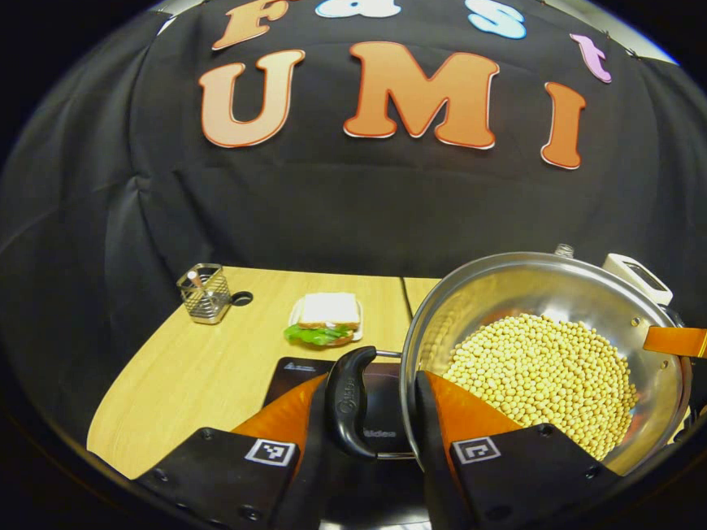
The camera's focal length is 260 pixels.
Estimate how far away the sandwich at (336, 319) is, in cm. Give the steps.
Physical span ~ 11.0 cm
Edges: (297, 319), (360, 319)
Span in pixels = 360 - 297 = 63 px
Distance from the camera = focal length * physical span / span in pixels = 260 * 11.0 / 63 = 45.4 cm
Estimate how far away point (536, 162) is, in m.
0.530
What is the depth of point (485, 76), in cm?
43.1
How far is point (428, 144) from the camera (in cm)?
53.6
